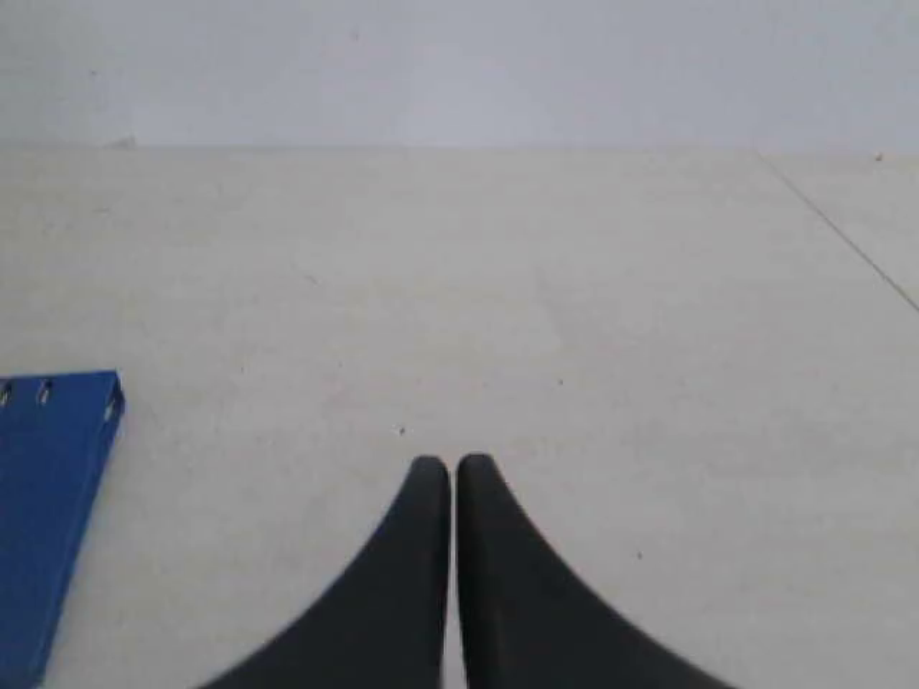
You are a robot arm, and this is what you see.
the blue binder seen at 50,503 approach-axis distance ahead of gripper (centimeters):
17
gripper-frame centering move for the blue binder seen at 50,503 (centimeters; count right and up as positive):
(-18, -12)
